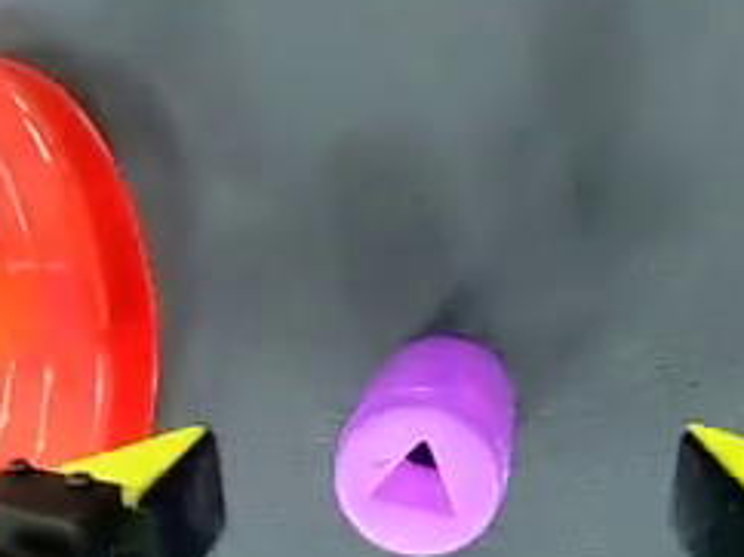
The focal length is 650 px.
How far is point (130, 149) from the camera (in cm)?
16.6
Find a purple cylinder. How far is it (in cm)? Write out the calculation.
Position in the image: (428, 438)
Edge pixels: (346, 425), (507, 465)
Size in the image = √((507 − 346)² + (465 − 425)²) = 166 px
Actual size ≈ 2.9 cm
Depth = focal length × actual size / size in the image = 650 × 2.9 / 166 = 11.4 cm
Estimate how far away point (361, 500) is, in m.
0.106
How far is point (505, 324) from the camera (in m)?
0.156
